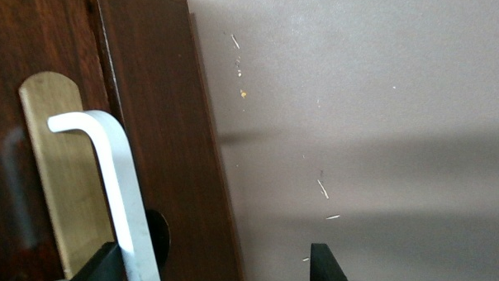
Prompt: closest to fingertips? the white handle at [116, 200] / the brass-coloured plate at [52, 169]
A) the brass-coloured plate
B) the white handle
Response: B

